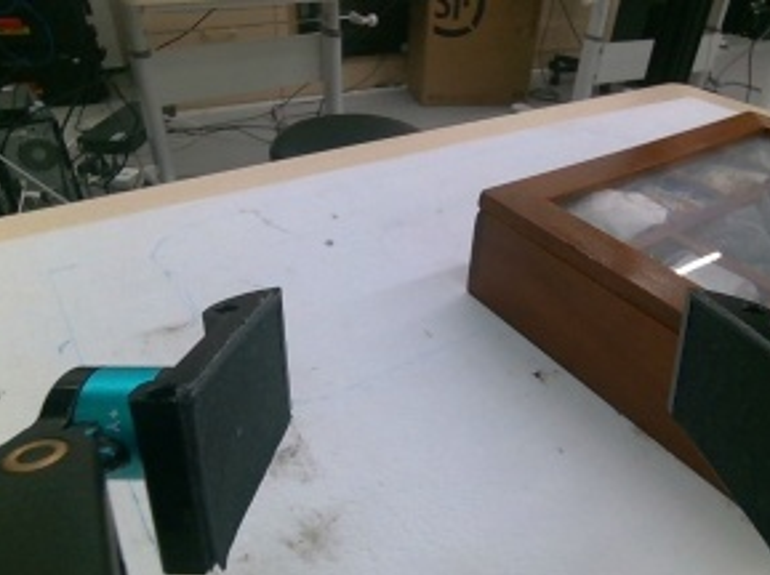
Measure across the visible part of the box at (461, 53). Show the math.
True size ≈ 57.3 cm
Opposite edges: (408, 53), (531, 53)
Size in pixels = 531 − 408 = 123 px
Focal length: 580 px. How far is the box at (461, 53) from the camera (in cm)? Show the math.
Depth = focal length × true size / size in pixels = 580 × 57.3 / 123 = 270.2 cm
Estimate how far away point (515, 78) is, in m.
2.760
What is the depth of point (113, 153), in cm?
195.0
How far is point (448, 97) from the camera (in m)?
2.719
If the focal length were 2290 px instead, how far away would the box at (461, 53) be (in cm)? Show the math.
Depth = focal length × true size / size in pixels = 2290 × 57.3 / 123 = 1066.8 cm
